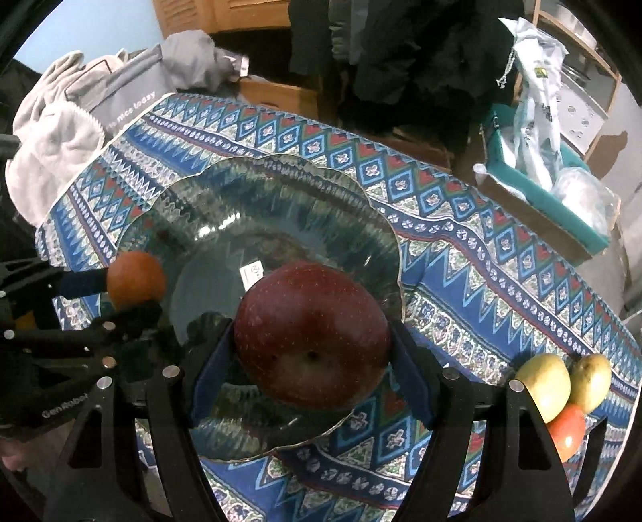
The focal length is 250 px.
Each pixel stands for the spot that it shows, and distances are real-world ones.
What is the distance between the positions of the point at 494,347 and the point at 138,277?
0.28 meters

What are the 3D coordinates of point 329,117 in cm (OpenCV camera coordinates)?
(6.2, -45.8, 70.5)

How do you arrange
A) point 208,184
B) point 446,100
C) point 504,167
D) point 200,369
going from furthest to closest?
1. point 446,100
2. point 504,167
3. point 208,184
4. point 200,369

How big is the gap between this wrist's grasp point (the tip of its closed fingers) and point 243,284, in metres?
0.10

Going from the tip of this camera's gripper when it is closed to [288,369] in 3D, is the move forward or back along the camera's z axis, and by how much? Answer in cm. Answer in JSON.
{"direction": "back", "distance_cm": 3.9}

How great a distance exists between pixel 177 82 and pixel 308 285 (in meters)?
0.77

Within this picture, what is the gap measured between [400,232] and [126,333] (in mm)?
224

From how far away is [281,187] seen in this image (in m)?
0.24

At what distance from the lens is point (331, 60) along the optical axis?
0.41 meters

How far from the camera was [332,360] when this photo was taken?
0.291ft

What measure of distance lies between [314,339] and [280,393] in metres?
0.03

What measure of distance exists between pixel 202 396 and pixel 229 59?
87.1 centimetres

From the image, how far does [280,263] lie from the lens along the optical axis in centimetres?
21.6

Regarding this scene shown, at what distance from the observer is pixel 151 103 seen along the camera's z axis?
360 mm

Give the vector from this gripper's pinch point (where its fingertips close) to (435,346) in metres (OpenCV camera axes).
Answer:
(0.089, 0.026, 0.025)

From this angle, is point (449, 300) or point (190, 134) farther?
point (190, 134)

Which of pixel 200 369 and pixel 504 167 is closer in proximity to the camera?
pixel 200 369

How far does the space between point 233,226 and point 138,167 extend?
0.23 m

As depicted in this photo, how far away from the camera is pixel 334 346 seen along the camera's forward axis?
0.287ft

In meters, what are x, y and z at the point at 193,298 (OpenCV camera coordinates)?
(-0.105, 0.035, 0.205)

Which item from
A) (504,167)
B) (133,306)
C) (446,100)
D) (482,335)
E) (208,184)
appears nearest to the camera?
(133,306)

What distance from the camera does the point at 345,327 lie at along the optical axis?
0.09 m

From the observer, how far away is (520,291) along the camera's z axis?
18.0 cm

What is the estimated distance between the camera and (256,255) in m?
0.22

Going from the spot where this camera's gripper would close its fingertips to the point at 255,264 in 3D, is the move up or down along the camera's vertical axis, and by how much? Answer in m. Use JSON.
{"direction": "up", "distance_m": 0.032}

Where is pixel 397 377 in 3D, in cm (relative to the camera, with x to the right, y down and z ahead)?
(3.6, 4.8, 8.9)

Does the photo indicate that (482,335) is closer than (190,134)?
Yes
